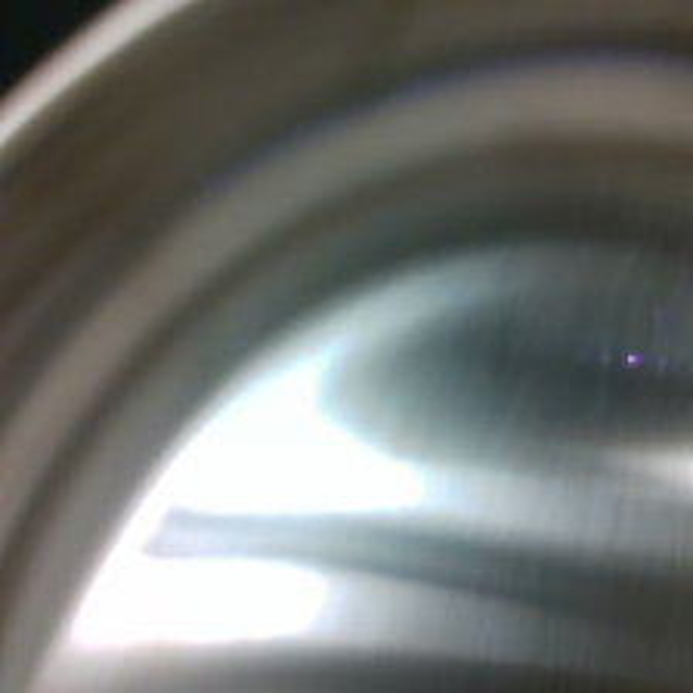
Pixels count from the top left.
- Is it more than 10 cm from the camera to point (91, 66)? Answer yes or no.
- no
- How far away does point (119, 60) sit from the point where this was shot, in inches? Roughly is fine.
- 3 in
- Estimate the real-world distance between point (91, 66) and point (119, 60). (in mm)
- 3 mm
